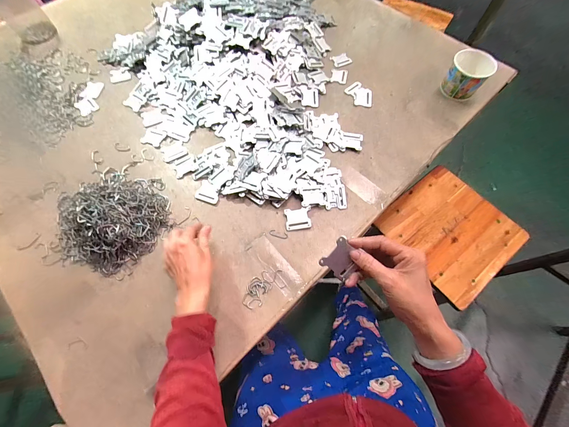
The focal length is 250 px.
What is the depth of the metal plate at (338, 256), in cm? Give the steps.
Edge pixels: (345, 236), (320, 265)
Physical span ≈ 5.0 cm
Span in pixels = √((345 − 320)² + (265 − 236)²) = 38 px
Distance = focal length × physical span ÷ span in pixels = 250 × 5.0 ÷ 38 = 32.9 cm
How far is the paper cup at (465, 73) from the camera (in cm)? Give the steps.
Edge pixels: (486, 52), (444, 94)
Physical span ≈ 14.5 cm
Span in pixels = √((486 − 444)² + (94 − 52)²) = 59 px
Distance = focal length × physical span ÷ span in pixels = 250 × 14.5 ÷ 59 = 61.4 cm
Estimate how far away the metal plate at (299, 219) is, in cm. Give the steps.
Edge pixels: (285, 224), (311, 220)
Physical span ≈ 5.2 cm
Span in pixels = √((311 − 285)² + (224 − 220)²) = 26 px
Distance = focal length × physical span ÷ span in pixels = 250 × 5.2 ÷ 26 = 50.0 cm
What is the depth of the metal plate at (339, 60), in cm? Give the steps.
Edge pixels: (333, 64), (351, 59)
Physical span ≈ 5.2 cm
Span in pixels = √((351 − 333)² + (64 − 59)²) = 19 px
Distance = focal length × physical span ÷ span in pixels = 250 × 5.2 ÷ 19 = 68.4 cm
